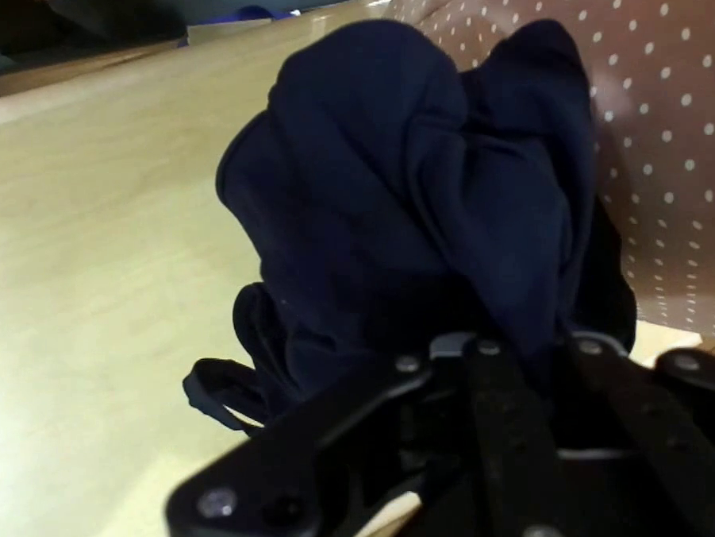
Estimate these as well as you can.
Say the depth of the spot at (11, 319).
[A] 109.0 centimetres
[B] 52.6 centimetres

B

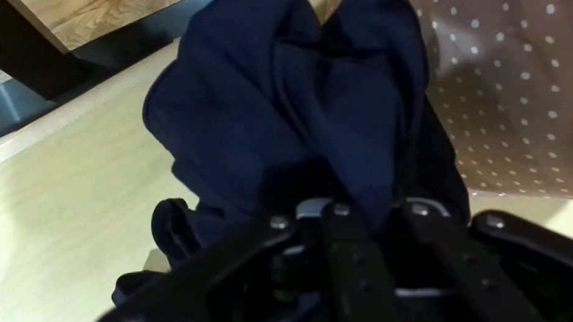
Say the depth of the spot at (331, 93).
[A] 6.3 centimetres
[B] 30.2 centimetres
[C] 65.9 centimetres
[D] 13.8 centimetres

D

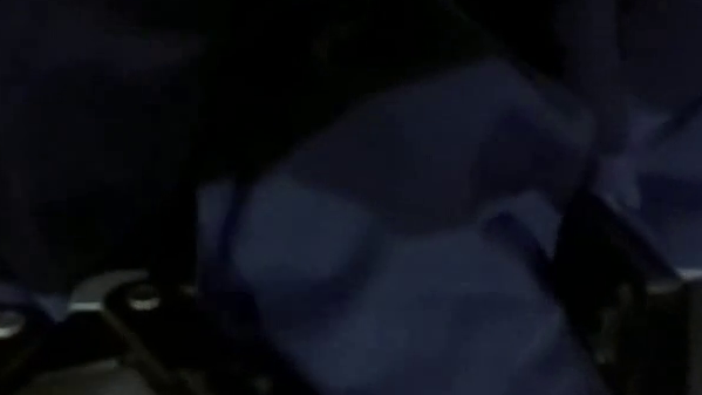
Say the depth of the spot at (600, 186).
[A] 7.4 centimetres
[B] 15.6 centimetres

B

